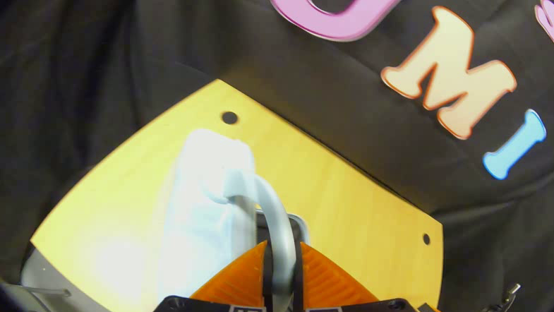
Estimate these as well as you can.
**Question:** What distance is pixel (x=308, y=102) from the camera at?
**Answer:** 61.9 centimeters

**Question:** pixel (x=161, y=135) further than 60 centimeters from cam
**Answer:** no

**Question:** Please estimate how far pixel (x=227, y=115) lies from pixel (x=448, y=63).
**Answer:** 61.2 centimeters

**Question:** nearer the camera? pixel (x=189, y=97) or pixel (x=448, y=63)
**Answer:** pixel (x=448, y=63)

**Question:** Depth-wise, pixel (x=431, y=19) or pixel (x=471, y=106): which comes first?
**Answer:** pixel (x=431, y=19)

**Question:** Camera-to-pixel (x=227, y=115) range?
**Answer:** 63.8 centimeters

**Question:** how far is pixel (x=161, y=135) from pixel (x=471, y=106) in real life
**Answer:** 79.7 centimeters

